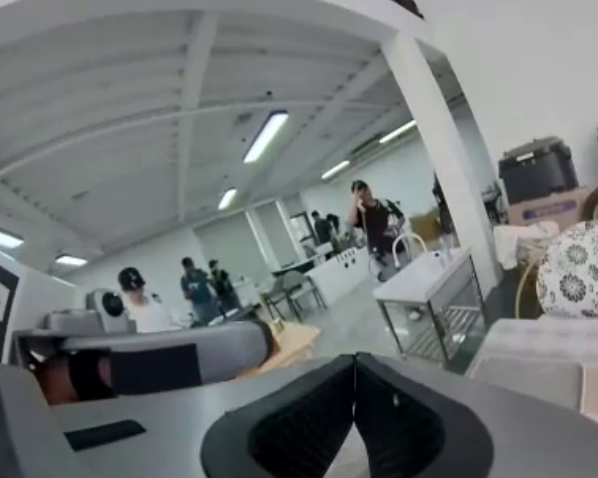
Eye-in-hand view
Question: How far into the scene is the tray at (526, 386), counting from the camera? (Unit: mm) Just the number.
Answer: 257

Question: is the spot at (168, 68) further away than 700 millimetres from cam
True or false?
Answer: true

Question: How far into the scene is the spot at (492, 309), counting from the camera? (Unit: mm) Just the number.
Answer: 1310

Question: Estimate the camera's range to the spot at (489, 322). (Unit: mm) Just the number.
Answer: 1225

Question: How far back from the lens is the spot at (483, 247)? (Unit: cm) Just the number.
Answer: 147.2

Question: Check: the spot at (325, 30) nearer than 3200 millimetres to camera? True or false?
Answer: true

